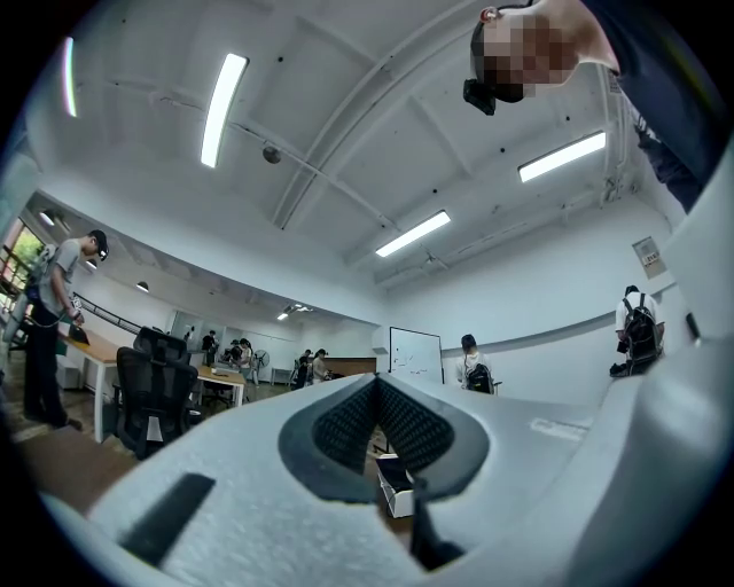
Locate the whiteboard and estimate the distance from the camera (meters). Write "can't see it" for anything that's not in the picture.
(414, 353), 2.38m

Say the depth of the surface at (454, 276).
That's 3.06m.

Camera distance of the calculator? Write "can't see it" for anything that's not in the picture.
can't see it

